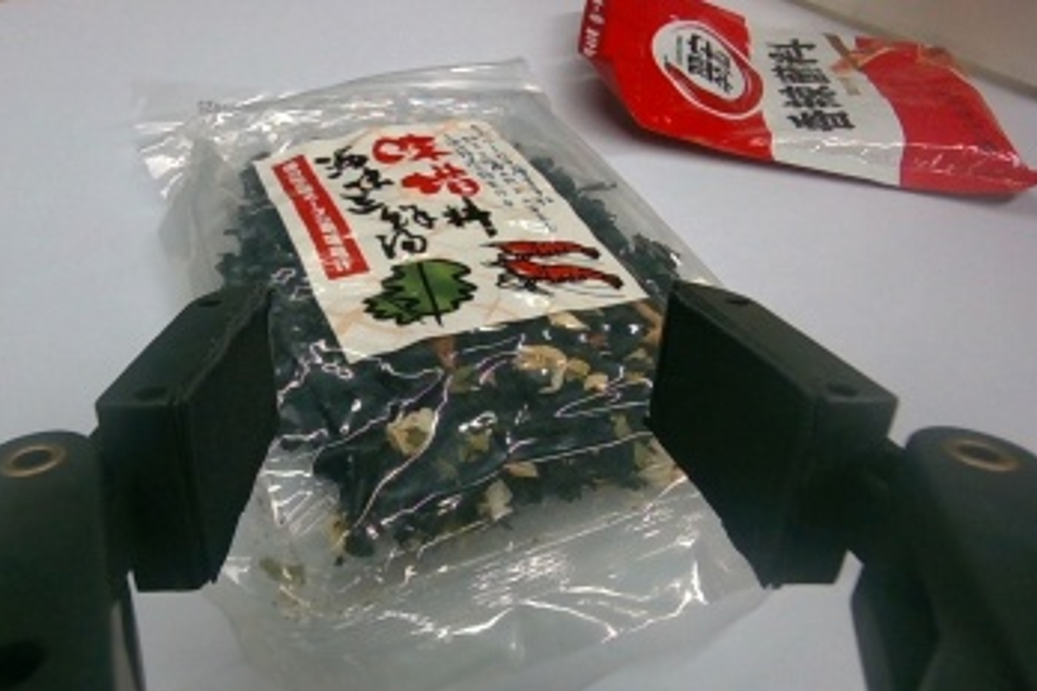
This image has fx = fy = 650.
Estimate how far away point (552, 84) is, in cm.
33.9
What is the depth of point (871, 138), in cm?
30.0
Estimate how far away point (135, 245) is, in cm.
23.5
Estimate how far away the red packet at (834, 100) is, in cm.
30.1
